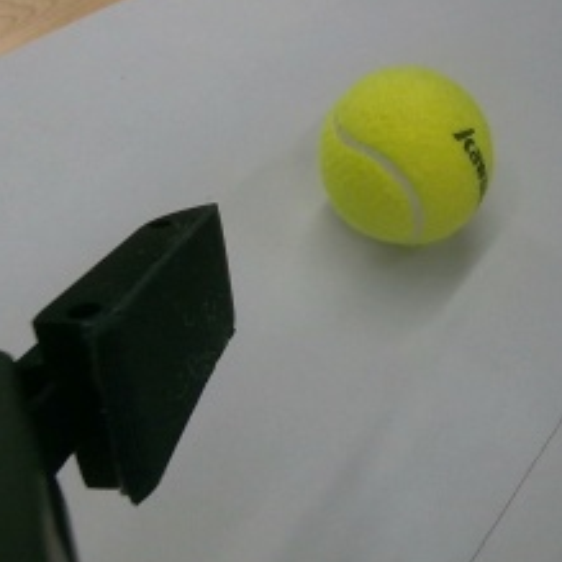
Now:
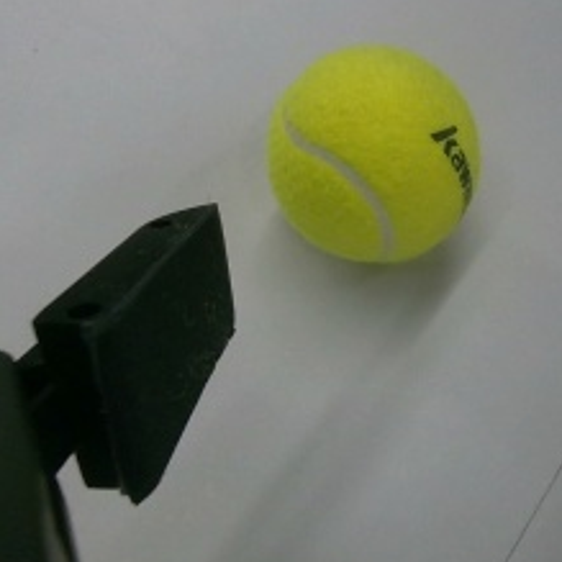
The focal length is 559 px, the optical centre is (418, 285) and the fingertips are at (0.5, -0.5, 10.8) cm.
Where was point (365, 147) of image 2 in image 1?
[400, 143]
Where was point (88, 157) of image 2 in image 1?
[165, 162]
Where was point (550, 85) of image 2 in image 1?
[555, 102]
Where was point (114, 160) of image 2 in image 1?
[186, 163]
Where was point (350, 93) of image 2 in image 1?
[389, 102]
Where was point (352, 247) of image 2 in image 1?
[388, 229]
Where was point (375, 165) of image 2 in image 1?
[409, 158]
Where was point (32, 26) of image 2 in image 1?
[117, 59]
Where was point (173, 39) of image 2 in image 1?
[233, 67]
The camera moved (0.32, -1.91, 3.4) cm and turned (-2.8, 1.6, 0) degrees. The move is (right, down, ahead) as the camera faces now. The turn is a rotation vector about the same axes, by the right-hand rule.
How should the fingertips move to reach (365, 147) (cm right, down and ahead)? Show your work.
Same point in image 1: (400, 143)
Lens distortion: small
Corrected for the turn = (400, 143) rotated by (2.8, -1.6, 0) degrees = (384, 113)
Disparity in y = 113 - 147 = -34 px
Pixels from centre = 113 - 285 = -172 px
Depth = (focal length × move down - pixels from centre × move ahead) / disparity = (559 × (-1.91) - (-172) × 3.4) / (-34) = (-1067.69 - (-584.8)) / (-34) = -482.89 / (-34) = 14.2 cm
Right of the camera = (x - centre x) × depth / focal length = (365 - 418) × 14.2 / 559 = -1.3 cm
Down from the camera = (y - centre y) × depth / focal length = (147 - 285) × 14.2 / 559 = -3.5 cm
From the fingertips = (right, down, depth) - fingertips = (-1.3, -3.5, 14.2) - (0.5, -0.5, 10.8) = (-1.8, -3.0, 3.4) cm
Would the fingertips close on that exact spot? no
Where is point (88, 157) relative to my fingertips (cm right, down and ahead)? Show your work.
Same point in image 1: (165, 162)
Lens distortion: small
Corrected for the turn = (165, 162) rotated by (2.8, -1.6, 0) degrees = (143, 131)
Disparity in x = 143 - 88 = 55 px
Pixels from centre = 143 - 418 = -275 px
Depth = (focal length × move right - pixels from centre × move ahead) / disparity = (559 × 0.32 - (-275) × 3.4) / 55 = (178.88 - (-935)) / 55 = 1113.88 / 55 = 20.3 cm
Right of the camera = (x - centre x) × depth / focal length = (88 - 418) × 20.3 / 559 = -12.0 cm
Down from the camera = (y - centre y) × depth / focal length = (157 - 285) × 20.3 / 559 = -4.6 cm
From the fingertips = (right, down, depth) - fingertips = (-12.0, -4.6, 20.3) - (0.5, -0.5, 10.8) = (-12.5, -4.1, 9.5) cm
Would the fingertips close on that exact spot? no
